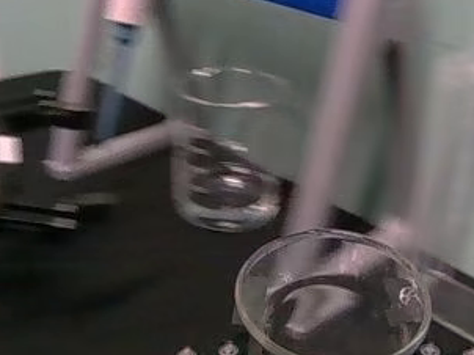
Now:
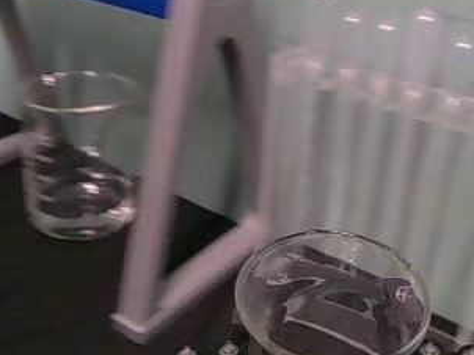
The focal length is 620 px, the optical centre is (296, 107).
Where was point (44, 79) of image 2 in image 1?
[197, 73]
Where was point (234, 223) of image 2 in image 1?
[372, 226]
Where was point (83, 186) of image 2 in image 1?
[225, 179]
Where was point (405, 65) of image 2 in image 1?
out of view
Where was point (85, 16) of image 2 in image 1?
[233, 14]
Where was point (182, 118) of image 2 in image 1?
[348, 119]
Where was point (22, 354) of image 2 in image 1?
[180, 337]
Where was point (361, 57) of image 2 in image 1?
out of view
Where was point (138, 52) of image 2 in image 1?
[285, 51]
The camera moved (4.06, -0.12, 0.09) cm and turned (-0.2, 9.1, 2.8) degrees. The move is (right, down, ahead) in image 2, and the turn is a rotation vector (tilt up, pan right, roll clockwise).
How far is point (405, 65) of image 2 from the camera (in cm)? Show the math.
Same point in image 1: out of view, so can't triangulate
Depth by eye ≈ 35.6 cm
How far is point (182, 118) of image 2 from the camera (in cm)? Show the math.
Same point in image 1: (348, 119)
Lens distortion: small
Without the rotation = (348, 119) rotated by (0.2, -9.1, -2.8) degrees = (250, 117)
Shift in x = 250 - 182 = 68 px
Pixels from centre = 250 - 296 = -46 px
Depth = (focal length * move right - pixels from centre * move ahead) / shift = (620 * 4.06 - (-46) * 0.09) / 68 = (2517.2 - (-4.14)) / 68 = 2521.34 / 68 = 37.1 cm
